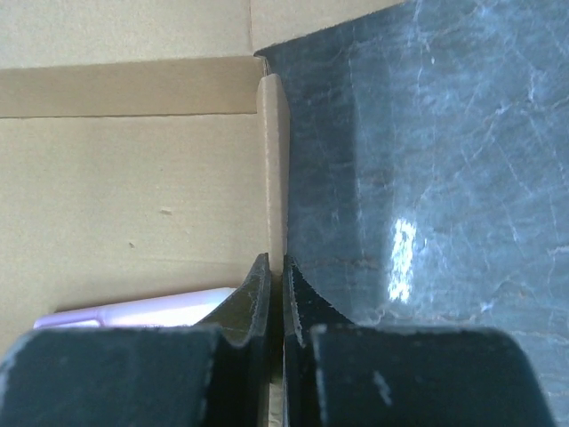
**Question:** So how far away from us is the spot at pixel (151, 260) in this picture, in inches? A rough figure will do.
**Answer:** 8

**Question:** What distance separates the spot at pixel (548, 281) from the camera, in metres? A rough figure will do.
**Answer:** 0.15

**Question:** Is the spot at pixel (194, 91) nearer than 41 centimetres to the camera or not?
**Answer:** yes

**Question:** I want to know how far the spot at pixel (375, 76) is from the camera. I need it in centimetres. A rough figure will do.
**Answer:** 17

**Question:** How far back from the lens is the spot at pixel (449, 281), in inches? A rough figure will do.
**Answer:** 6

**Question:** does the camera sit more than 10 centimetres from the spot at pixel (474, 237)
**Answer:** yes

